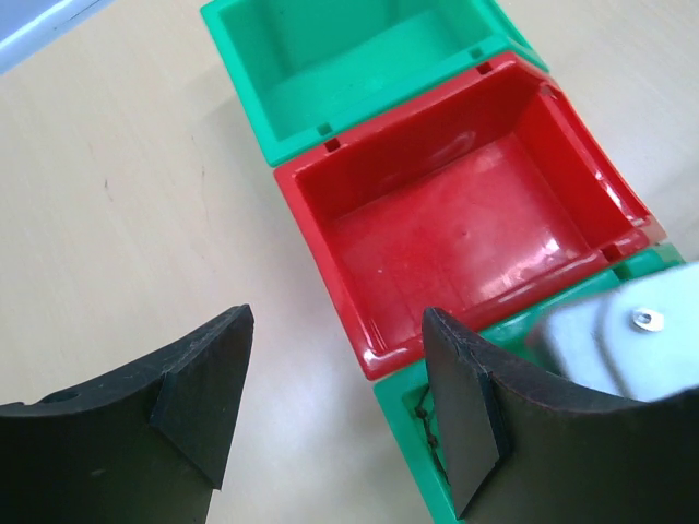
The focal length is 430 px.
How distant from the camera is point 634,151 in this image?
279mm

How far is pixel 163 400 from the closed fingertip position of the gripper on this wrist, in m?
0.074

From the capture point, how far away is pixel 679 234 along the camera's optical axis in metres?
0.263

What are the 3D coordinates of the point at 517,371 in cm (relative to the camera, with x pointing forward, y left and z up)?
(8.7, -3.4, -2.1)

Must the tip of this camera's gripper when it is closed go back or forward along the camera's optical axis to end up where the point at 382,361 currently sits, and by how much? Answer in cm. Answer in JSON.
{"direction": "forward", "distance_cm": 4.0}

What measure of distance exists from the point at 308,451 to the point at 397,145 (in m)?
0.192

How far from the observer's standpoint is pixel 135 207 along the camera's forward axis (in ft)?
1.057

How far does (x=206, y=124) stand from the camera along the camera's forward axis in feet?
1.085

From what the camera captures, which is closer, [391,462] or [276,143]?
[276,143]

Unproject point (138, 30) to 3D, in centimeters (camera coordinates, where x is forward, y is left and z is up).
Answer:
(36.4, 18.5, 20.5)

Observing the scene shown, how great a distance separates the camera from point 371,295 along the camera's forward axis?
0.903ft

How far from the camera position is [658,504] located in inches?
1.62

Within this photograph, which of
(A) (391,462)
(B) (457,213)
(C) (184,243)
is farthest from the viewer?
(C) (184,243)

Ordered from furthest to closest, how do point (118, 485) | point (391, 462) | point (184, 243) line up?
point (184, 243)
point (391, 462)
point (118, 485)

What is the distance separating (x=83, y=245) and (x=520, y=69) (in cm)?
32.2

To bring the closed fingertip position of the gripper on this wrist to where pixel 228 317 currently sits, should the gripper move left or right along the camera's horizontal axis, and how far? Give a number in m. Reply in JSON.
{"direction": "left", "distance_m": 0.032}

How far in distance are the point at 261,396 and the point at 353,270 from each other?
0.101 meters

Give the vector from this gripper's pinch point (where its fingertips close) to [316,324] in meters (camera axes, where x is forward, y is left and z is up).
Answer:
(0.133, 0.018, -0.021)

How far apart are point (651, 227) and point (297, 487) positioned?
24.2 centimetres

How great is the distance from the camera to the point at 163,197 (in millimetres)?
321

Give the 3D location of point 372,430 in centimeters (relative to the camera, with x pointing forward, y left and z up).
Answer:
(26.2, -1.3, -10.0)

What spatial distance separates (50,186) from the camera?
33.8 centimetres

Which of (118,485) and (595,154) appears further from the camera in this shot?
(595,154)

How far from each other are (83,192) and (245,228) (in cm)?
14.1

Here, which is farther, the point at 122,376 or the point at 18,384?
the point at 18,384

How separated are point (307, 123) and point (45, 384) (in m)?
0.264

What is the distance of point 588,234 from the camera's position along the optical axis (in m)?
0.258
